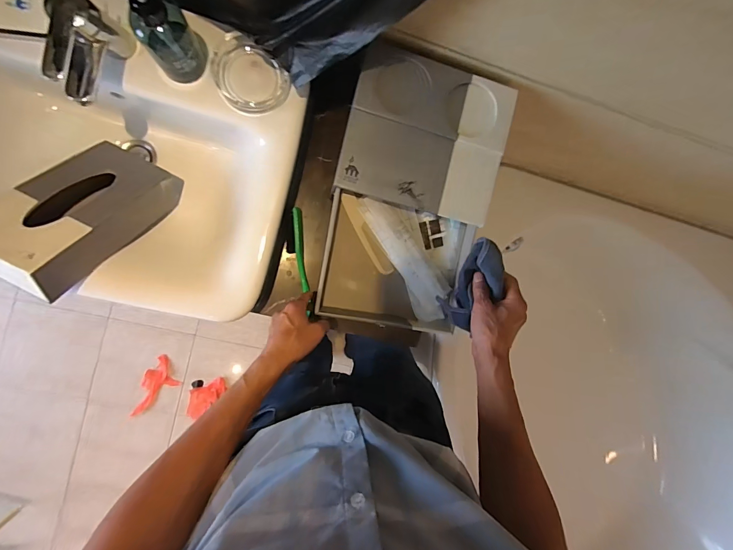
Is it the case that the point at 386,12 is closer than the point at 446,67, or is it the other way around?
the point at 386,12

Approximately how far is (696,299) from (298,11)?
1.40 metres

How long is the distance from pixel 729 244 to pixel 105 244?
1528 mm

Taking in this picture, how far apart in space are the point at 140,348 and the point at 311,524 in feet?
4.17

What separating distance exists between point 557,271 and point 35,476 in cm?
209.5

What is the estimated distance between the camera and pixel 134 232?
57.5 cm

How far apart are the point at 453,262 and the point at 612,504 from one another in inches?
59.65

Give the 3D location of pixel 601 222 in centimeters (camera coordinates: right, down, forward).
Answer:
(88.3, -19.8, 135.7)

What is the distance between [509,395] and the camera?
0.46 m

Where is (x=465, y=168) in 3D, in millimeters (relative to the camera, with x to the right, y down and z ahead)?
(158, -169, 576)

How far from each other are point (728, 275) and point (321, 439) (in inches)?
52.02

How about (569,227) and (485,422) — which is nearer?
(485,422)

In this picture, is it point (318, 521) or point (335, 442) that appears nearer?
point (318, 521)

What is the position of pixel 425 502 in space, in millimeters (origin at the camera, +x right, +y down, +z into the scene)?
(48, 188, 299)

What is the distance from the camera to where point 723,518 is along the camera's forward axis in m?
1.17

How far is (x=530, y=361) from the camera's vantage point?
1.69 metres

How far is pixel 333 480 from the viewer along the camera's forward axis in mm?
313

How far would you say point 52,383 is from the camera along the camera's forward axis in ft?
4.09

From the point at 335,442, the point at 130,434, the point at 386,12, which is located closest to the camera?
the point at 335,442

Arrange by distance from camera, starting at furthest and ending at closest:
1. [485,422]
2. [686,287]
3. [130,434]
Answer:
[130,434]
[686,287]
[485,422]

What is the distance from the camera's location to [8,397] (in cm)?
121.9

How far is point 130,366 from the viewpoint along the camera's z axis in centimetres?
129.2

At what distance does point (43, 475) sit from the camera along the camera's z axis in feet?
4.10
